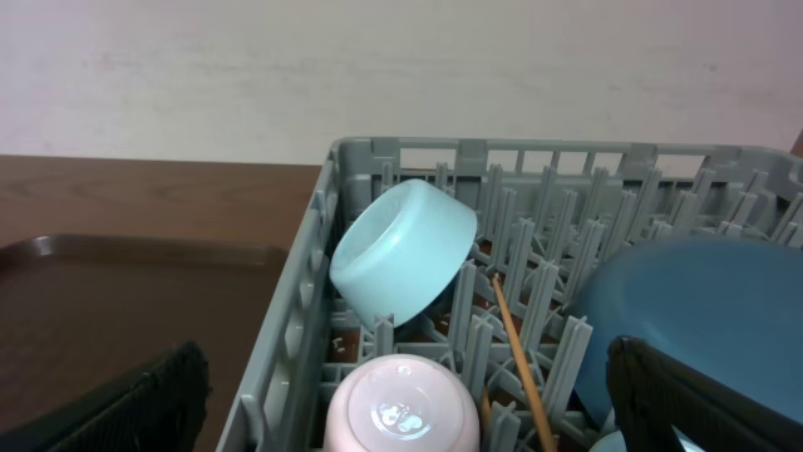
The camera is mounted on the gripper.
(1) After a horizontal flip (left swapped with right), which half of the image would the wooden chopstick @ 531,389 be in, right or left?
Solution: left
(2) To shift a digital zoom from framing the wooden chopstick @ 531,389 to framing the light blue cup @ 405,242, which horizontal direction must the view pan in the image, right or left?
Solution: left
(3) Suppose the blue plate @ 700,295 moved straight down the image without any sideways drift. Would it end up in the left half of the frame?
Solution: no
